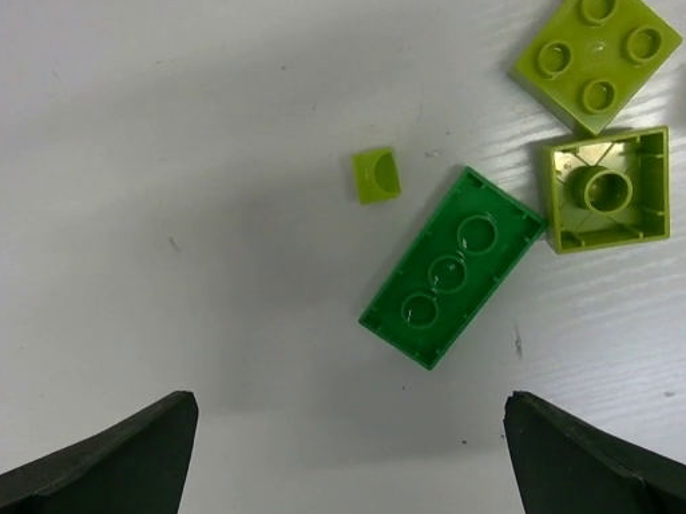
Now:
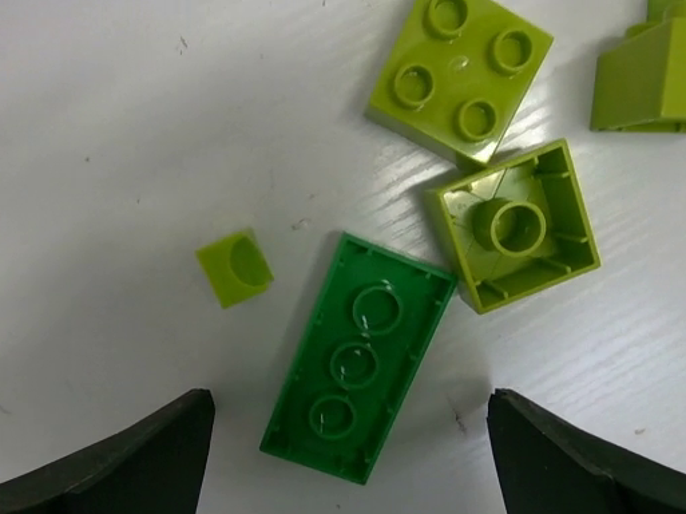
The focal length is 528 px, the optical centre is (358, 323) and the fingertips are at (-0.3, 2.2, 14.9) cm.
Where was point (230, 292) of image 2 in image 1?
[369, 193]
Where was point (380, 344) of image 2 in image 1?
[472, 262]
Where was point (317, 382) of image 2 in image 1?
[415, 280]
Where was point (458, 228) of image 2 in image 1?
[559, 183]
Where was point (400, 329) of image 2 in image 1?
[491, 254]
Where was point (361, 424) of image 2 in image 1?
[440, 323]
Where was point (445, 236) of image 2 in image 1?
[547, 187]
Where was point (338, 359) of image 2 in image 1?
[436, 266]
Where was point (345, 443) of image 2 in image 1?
[424, 334]
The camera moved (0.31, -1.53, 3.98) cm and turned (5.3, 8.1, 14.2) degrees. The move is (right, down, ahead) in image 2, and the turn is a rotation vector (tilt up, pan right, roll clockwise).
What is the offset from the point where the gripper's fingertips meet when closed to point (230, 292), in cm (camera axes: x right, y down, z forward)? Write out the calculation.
Match in image 1: (369, 193)
Lens distortion: small
Corrected for the turn = (369, 193) rotated by (-5.3, -8.1, -14.2) degrees = (269, 253)
Shift in x = 269 - 230 = 39 px
Pixels from centre = 269 - 358 = -89 px
Depth = (focal length * move right - pixels from centre * move ahead) / shift = (528 * 0.31 - (-89) * 3.98) / 39 = (163.68 - (-354.22)) / 39 = 517.9 / 39 = 13.3 cm
Right of the camera = (x - centre x) * depth / focal length = (230 - 358) * 13.3 / 528 = -3.2 cm
Down from the camera = (y - centre y) * depth / focal length = (292 - 323) * 13.3 / 528 = -0.8 cm
Offset = (right, down, depth) - fingertips = (-3.2, -0.8, 13.3) - (-0.3, 2.2, 14.9) = (-2.9, -3.0, -1.6) cm
Between the fingers? no
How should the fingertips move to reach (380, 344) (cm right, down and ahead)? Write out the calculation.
Match in image 1: (472, 262)
Lens distortion: small
Corrected for the turn = (472, 262) rotated by (-5.3, -8.1, -14.2) degrees = (384, 295)
Shift in y = 295 - 344 = -49 px
Pixels from centre = 295 - 323 = -28 px
Depth = (focal length * move down - pixels from centre * move ahead) / shift = (528 * (-1.53) - (-28) * 3.98) / (-49) = (-807.84 - (-111.44)) / (-49) = -696.4 / (-49) = 14.2 cm
Right of the camera = (x - centre x) * depth / focal length = (380 - 358) * 14.2 / 528 = 0.6 cm
Down from the camera = (y - centre y) * depth / focal length = (344 - 323) * 14.2 / 528 = 0.6 cm
Offset = (right, down, depth) - fingertips = (0.6, 0.6, 14.2) - (-0.3, 2.2, 14.9) = (0.9, -1.6, -0.7) cm
Between the fingers? maybe
